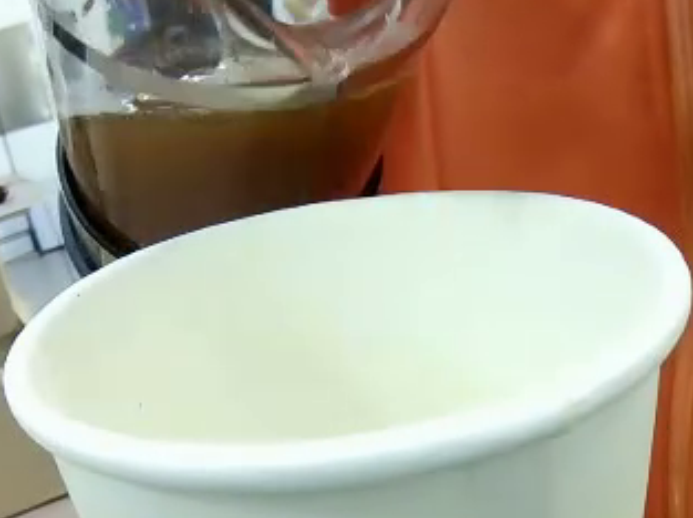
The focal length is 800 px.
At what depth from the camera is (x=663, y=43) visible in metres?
0.244

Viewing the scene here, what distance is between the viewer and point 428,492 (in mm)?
62

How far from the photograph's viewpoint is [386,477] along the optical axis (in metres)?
0.060

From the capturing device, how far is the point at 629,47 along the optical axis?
25.3 centimetres

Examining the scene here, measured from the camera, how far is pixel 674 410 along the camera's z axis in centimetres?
27.4

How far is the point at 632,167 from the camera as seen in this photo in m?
0.263

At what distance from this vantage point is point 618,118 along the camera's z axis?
0.261 metres

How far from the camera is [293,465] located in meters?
0.060
